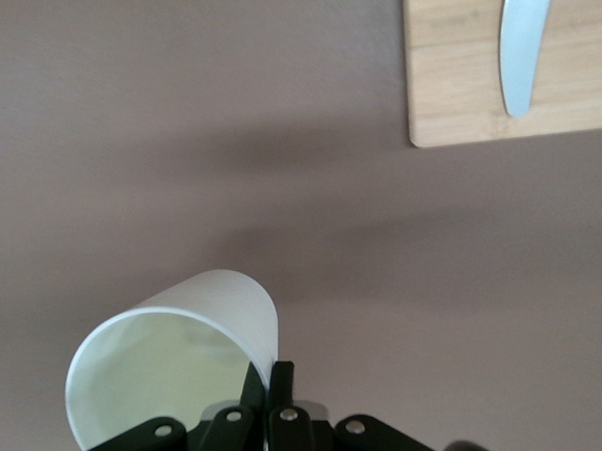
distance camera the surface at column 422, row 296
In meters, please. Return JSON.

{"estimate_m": 0.283}

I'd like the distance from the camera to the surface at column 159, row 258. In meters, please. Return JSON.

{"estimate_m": 0.294}

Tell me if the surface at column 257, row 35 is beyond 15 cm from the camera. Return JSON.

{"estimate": true}

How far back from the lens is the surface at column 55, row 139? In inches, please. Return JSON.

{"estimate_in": 10.7}

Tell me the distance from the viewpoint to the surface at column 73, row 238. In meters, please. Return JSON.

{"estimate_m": 0.296}

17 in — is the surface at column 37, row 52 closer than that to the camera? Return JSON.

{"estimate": true}

